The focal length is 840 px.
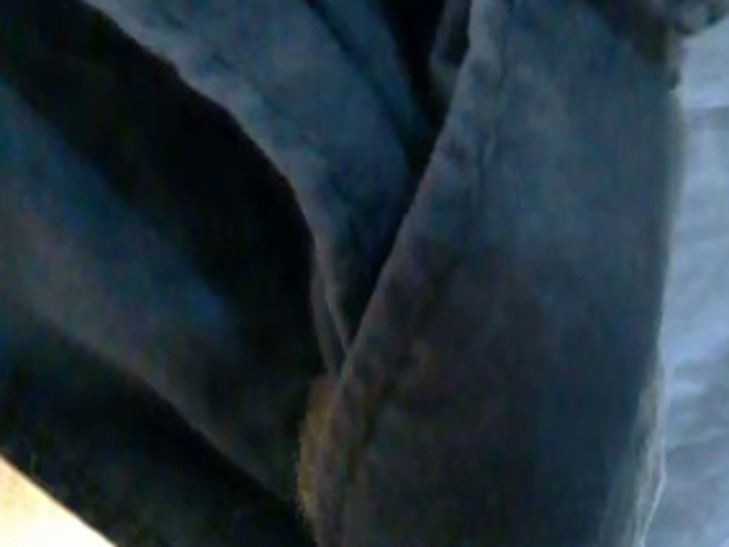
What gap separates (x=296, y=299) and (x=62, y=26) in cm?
8.5

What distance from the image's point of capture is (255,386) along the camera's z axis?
230 mm

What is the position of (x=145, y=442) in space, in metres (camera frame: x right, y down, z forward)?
(-0.058, 0.047, 0.238)

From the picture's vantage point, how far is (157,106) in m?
0.225

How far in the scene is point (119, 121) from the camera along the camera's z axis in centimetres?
22.6

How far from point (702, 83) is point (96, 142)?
0.573 ft

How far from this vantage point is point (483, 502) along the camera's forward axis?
0.298 ft

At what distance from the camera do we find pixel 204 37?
7.65 inches

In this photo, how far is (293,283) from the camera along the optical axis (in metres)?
0.232

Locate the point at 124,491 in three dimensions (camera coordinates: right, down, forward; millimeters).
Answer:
(-64, 60, 238)

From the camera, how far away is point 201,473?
239mm

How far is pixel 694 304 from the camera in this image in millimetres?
266

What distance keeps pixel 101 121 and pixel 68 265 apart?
3.7 cm

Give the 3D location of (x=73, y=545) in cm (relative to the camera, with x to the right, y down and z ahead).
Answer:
(-9.1, 8.7, 27.8)

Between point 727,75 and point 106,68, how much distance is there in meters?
0.178

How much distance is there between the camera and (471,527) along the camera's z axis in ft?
0.292

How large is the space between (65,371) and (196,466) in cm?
4.2
